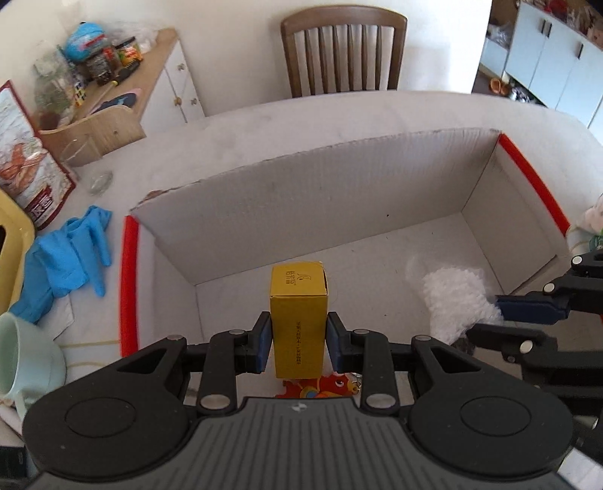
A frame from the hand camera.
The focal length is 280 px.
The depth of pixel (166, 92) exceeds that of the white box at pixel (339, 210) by 320 millimeters.
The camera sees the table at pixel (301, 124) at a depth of 349 millimeters.
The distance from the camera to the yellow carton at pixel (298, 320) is 137 millimeters.
